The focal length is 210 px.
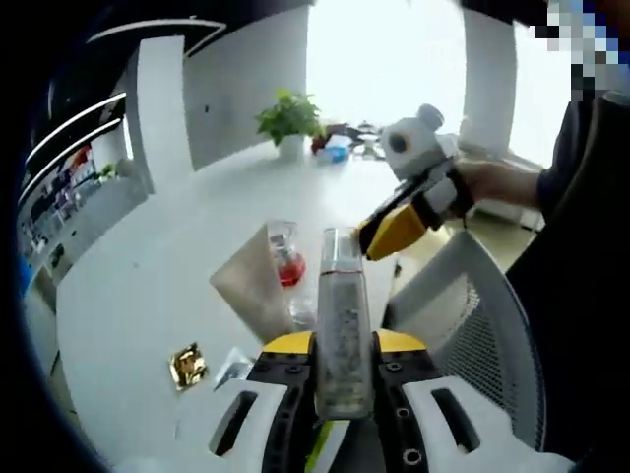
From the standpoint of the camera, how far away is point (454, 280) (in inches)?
8.32

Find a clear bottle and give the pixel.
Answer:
(343, 325)

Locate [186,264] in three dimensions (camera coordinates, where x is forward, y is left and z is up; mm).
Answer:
(375, 327, -49)

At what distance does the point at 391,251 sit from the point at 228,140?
3.08 meters

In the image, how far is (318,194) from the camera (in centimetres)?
62.2

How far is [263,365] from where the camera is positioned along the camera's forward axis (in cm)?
7.1

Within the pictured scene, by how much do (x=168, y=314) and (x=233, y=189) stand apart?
0.54 meters

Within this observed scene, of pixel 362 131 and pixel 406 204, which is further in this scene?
pixel 362 131

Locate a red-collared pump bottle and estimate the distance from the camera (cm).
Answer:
(283, 252), 17.3 cm

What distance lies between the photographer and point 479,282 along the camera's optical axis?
0.17 meters

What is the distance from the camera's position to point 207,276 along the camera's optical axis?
1.153 ft

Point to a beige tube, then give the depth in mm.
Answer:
(250, 287), 134 mm

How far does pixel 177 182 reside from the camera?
2.854 feet

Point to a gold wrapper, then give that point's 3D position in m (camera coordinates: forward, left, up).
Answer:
[184, 364], at (0.207, 0.220, -0.178)

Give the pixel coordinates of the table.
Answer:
(147,287)

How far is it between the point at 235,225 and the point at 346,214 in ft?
0.94

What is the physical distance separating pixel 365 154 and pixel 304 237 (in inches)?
29.25

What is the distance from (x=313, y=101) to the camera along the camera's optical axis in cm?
89.5

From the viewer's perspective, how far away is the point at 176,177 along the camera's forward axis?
2.09m

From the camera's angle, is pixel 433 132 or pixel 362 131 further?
pixel 362 131

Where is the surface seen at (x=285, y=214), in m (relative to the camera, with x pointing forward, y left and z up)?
(0.531, 0.126, 0.073)

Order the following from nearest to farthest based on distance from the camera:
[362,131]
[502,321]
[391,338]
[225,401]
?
[225,401]
[391,338]
[502,321]
[362,131]
